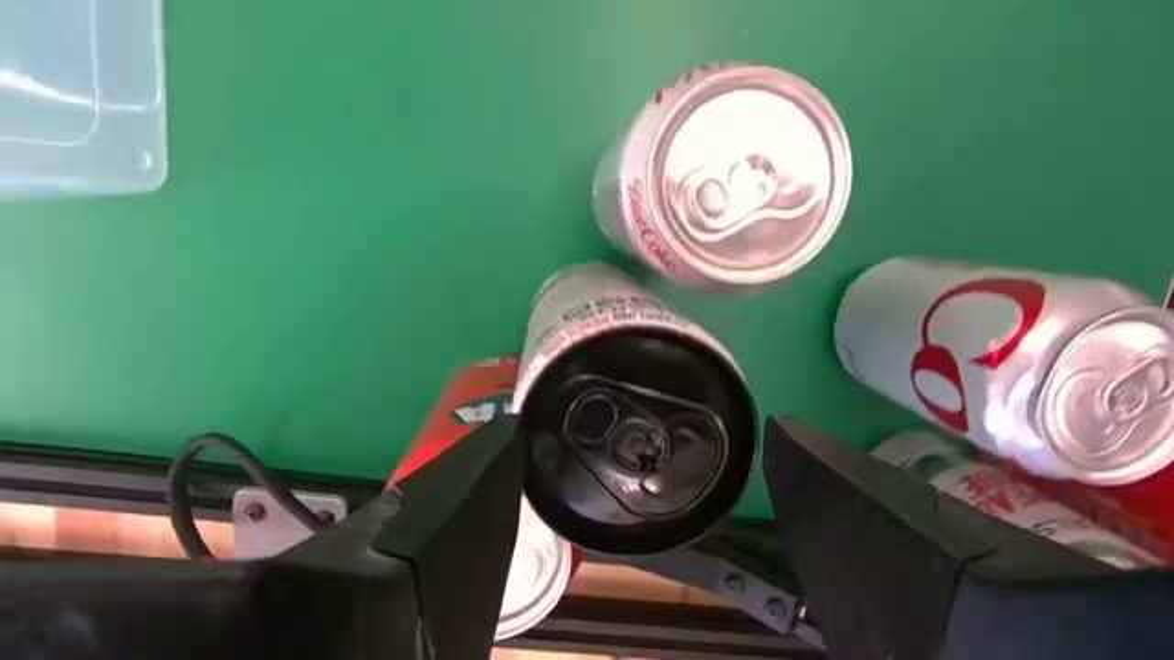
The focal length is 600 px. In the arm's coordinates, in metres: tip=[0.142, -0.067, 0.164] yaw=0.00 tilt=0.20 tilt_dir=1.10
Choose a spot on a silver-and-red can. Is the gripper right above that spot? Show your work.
Silver-and-red can: at (637, 422)
Spot straight below the gripper: (631, 409)
Gap right in the picture ≈ 0.001 m
Gap up in the picture ≈ -0.003 m
Picture right, in the arm's axes = (cos(yaw), sin(yaw)) = (cos(0.00), sin(0.00)) = (1.000, 0.000)
Picture up, in the arm's axes = (-sin(yaw), cos(yaw)) = (0.000, 1.000)
Move = gap right × picture right + gap up × picture up = 0.001 × (1.000, 0.000) + (-0.003) × (0.000, 1.000) = (0.001, -0.003) m
New position = tip + move = (0.142, -0.067) + (0.001, -0.003) = (0.143, -0.070) m
Distance to move = √(0.001² + (-0.003)²) = 0.003 m
Lined up (within 0.02 m)? 0.003 < 0.02, so yes
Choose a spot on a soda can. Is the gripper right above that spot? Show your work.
Soda can: at (723, 175)
Spot straight below the gripper: (631, 409)
Gap right in the picture ≈ 0.029 m
Gap up in the picture ≈ 0.052 m
Picture right, in the arm's axes = (cos(yaw), sin(yaw)) = (cos(0.00), sin(0.00)) = (1.000, 0.000)
Picture up, in the arm's axes = (-sin(yaw), cos(yaw)) = (0.000, 1.000)
Move = gap right × picture right + gap up × picture up = 0.029 × (1.000, 0.000) + 0.052 × (0.000, 1.000) = (0.029, 0.052) m
New position = tip + move = (0.142, -0.067) + (0.029, 0.052) = (0.171, -0.015) m
Distance to move = √(0.029² + 0.052²) = 0.060 m
Lined up (within 0.02 m)? 0.060 ≥ 0.02, so no
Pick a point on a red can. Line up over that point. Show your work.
Red can: at (474, 400)
Spot straight below the gripper: (631, 409)
Gap right in the picture ≈ -0.045 m
Gap up in the picture ≈ -0.026 m
Picture right, in the arm's axes = (cos(yaw), sin(yaw)) = (cos(0.00), sin(0.00)) = (1.000, 0.000)
Picture up, in the arm's axes = (-sin(yaw), cos(yaw)) = (0.000, 1.000)
Move = gap right × picture right + gap up × picture up = -0.045 × (1.000, 0.000) + (-0.026) × (0.000, 1.000) = (-0.045, -0.026) m
New position = tip + move = (0.142, -0.067) + (-0.045, -0.026) = (0.097, -0.093) m
Distance to move = √((-0.045)² + (-0.026)²) = 0.052 m
Lined up to begin with (within 0.02 m)? 0.052 ≥ 0.02, so no
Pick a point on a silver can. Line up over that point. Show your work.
Silver can: at (940, 461)
Spot straight below the gripper: (631, 409)
Gap right in the picture ≈ 0.163 m
Gap up in the picture ≈ -0.067 m
Picture right, in the arm's axes = (cos(yaw), sin(yaw)) = (cos(0.00), sin(0.00)) = (1.000, 0.000)
Picture up, in the arm's axes = (-sin(yaw), cos(yaw)) = (0.000, 1.000)
Move = gap right × picture right + gap up × picture up = 0.163 × (1.000, 0.000) + (-0.067) × (0.000, 1.000) = (0.163, -0.067) m
New position = tip + move = (0.142, -0.067) + (0.163, -0.067) = (0.305, -0.134) m
Distance to move = √(0.163² + (-0.067)²) = 0.176 m
Lined up to begin with (within 0.02 m)? 0.176 ≥ 0.02, so no
